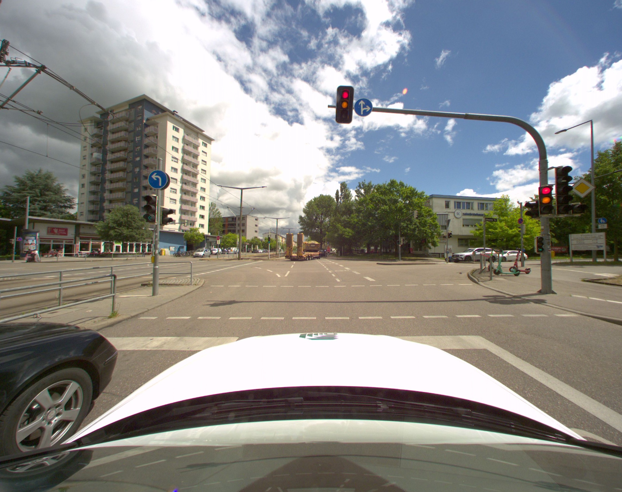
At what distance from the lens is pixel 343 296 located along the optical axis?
7193 millimetres

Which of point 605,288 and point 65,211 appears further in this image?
point 65,211

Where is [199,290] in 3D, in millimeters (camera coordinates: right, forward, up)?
(-4156, 8310, -1608)

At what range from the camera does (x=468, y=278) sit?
1048cm

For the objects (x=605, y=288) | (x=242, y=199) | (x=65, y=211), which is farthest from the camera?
(x=65, y=211)

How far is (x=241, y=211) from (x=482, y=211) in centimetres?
4034

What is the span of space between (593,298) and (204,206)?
255 feet

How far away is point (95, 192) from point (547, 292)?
310 ft

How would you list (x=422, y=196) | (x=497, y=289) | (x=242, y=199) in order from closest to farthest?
(x=497, y=289) < (x=242, y=199) < (x=422, y=196)

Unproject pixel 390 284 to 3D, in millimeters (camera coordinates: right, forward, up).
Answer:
(2982, 9294, -1563)

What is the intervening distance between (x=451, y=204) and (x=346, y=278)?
3729 cm

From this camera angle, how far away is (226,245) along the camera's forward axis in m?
67.4

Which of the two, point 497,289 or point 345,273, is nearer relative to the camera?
point 497,289

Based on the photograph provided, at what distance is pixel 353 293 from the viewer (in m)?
7.50

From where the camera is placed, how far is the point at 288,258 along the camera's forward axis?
29.6 m

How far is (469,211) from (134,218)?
58.8m

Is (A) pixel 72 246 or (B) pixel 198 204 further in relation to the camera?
(B) pixel 198 204

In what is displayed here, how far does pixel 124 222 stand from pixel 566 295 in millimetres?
51980

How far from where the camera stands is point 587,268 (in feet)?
44.0

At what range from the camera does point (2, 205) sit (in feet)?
16.2

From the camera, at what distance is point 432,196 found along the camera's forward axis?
39.6 meters

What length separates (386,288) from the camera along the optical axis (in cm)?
850

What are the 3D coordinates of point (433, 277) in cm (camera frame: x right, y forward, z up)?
(569, 1115, -156)
